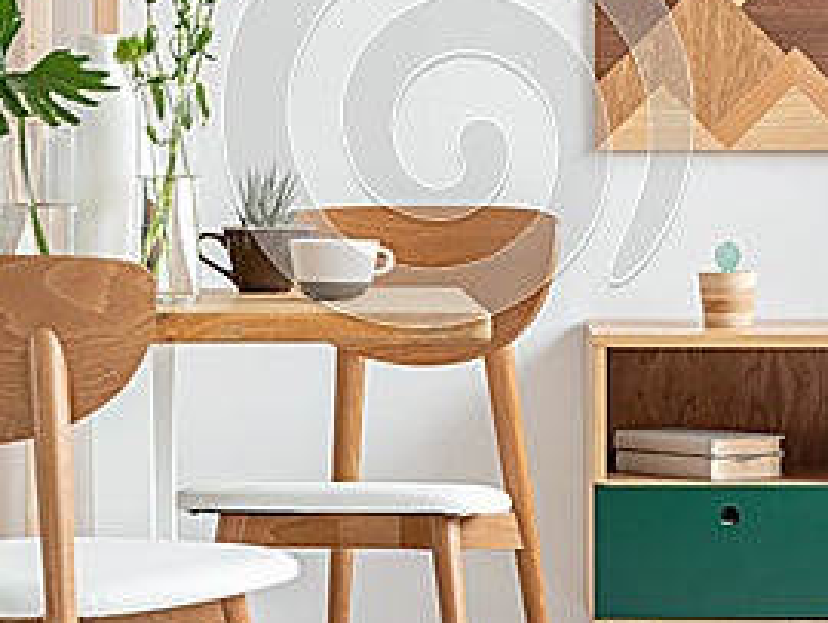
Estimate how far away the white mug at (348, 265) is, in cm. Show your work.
Edges: (291, 269), (393, 269)
Real span ≈ 12.3 cm
Apparent span = 393 − 291 = 102 px
Focal length ≈ 3350 px
Distance from the camera = focal length × real span / apparent span = 3350 × 12.3 / 102 = 404.0 cm
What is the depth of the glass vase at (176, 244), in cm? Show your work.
Edges: (179, 175), (181, 298)
Real span ≈ 15.2 cm
Apparent span = √((181 − 179)² + (298 − 175)²) = 123 px
Distance from the camera = focal length × real span / apparent span = 3350 × 15.2 / 123 = 414.0 cm
